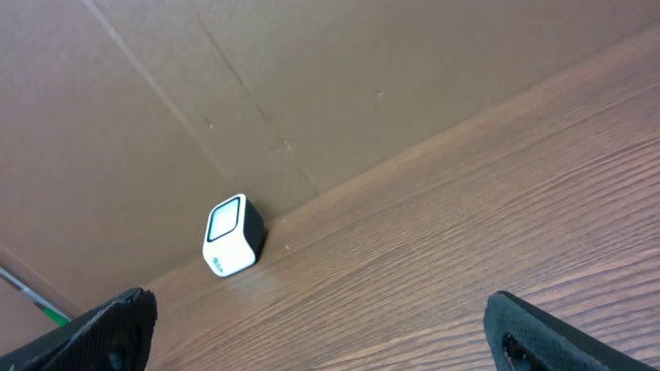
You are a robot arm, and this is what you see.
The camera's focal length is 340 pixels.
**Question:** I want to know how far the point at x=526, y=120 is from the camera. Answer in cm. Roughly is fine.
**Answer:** 48 centimetres.

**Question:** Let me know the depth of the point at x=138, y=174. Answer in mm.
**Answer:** I'd say 686 millimetres.

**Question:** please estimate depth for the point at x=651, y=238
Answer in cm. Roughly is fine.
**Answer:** Looks like 25 centimetres.

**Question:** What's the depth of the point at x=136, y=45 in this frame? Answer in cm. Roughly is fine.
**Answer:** Depth: 56 centimetres.

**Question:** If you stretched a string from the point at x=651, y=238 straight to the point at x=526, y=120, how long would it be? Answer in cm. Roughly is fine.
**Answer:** Roughly 26 centimetres.

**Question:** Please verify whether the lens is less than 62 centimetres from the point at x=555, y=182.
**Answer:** Yes

